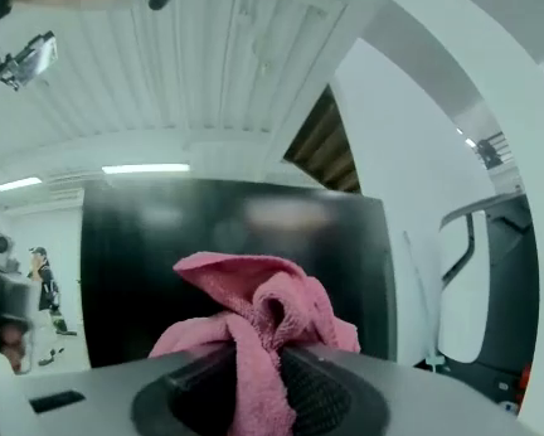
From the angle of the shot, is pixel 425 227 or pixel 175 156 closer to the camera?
pixel 425 227

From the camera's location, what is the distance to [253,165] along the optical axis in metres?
3.29

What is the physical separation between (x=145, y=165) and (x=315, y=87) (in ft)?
7.20

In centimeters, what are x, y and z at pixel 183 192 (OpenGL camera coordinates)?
(-9.2, 2.9, -18.8)

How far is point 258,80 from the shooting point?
1.76 meters

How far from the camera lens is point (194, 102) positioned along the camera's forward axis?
1.89 meters

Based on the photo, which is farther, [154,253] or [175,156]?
[175,156]

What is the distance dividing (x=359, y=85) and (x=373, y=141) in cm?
69.0

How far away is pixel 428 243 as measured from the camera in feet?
3.85

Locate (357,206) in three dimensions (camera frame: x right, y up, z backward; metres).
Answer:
(0.115, 0.018, -0.251)

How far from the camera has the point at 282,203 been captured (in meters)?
0.22

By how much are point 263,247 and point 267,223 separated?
1.05 inches

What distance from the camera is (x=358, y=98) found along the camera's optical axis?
1.43m

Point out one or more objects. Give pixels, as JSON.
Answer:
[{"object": "cloth", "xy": [256, 319]}]

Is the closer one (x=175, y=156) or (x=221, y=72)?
(x=221, y=72)

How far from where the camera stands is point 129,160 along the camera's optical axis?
2.53 meters

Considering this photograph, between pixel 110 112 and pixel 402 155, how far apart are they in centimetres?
297.1

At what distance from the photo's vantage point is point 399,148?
1408 mm
